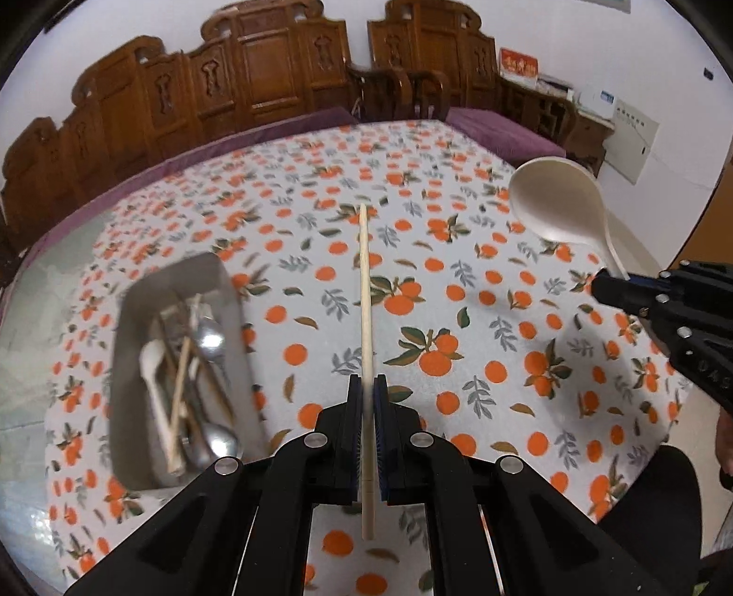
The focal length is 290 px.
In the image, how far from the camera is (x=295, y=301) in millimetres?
277

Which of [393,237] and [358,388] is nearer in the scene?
[358,388]

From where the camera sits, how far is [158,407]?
0.180 m

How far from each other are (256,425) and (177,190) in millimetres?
511

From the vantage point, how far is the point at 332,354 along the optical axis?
241 millimetres

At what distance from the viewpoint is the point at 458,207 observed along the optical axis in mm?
378

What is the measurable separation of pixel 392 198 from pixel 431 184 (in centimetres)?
7.9

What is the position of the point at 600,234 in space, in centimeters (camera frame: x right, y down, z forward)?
(13.2, -3.8, 12.1)

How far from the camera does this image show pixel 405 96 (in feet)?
2.096

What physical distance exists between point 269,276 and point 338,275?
7.5 cm

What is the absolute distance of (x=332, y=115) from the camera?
39.45 inches

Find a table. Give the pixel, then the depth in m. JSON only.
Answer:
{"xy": [462, 190], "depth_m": 0.408}

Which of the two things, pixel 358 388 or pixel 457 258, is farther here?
pixel 457 258

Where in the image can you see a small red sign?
[519,68]

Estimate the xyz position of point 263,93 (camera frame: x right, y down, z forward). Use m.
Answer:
(-0.430, -0.867, 0.931)

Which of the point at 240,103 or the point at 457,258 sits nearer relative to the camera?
the point at 457,258

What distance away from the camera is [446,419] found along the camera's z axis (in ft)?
0.664

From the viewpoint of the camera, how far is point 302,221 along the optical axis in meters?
0.358

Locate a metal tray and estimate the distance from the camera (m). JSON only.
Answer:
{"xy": [134, 312], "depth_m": 0.230}

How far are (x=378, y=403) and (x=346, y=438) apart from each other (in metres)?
0.023
